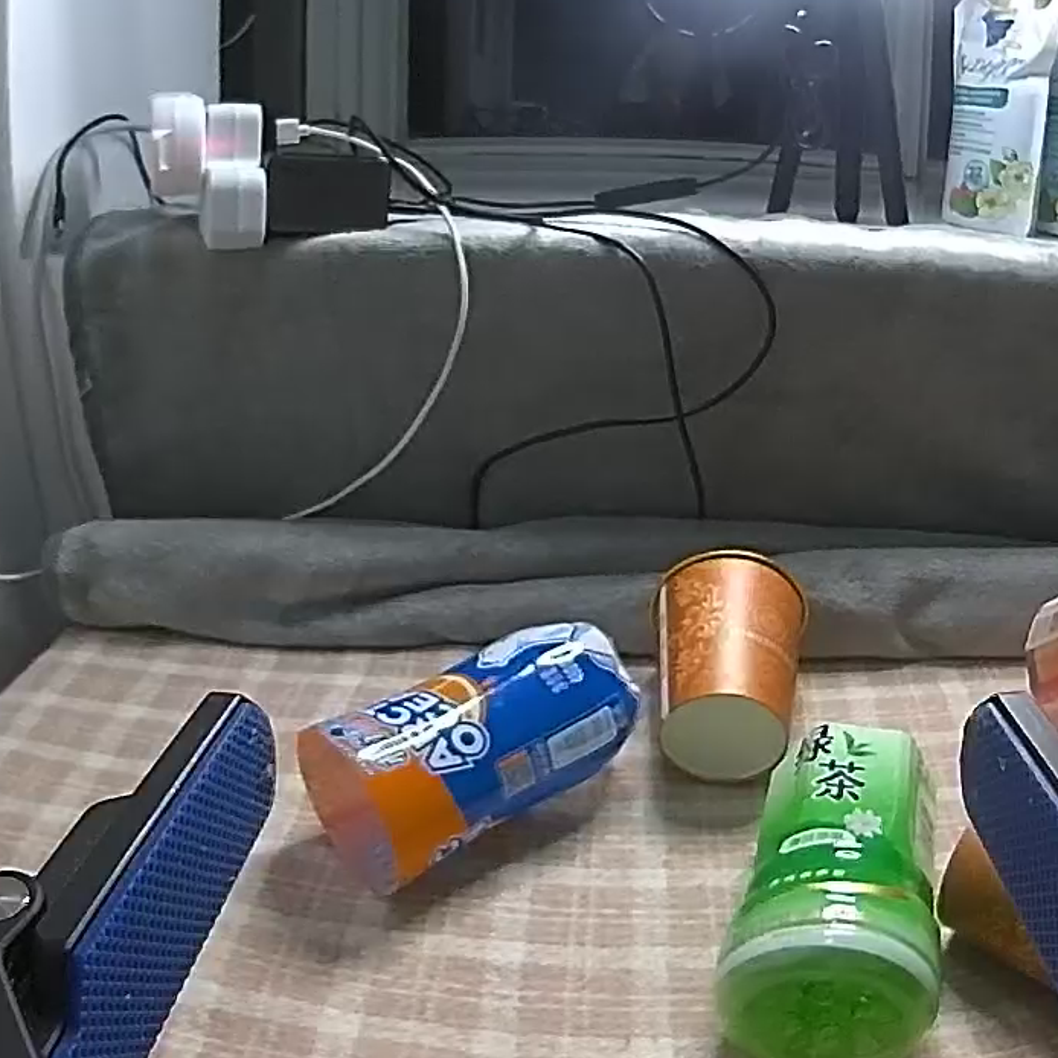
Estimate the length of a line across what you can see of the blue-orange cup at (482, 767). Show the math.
Actual size ≈ 5.8 cm
Endpoints: (437, 676), (509, 820)
Size in the image = sqrt((509 - 437)^2 + (820 - 676)^2) = 161 px
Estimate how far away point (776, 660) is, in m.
0.373
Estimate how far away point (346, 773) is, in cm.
29.0
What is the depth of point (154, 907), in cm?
7.7
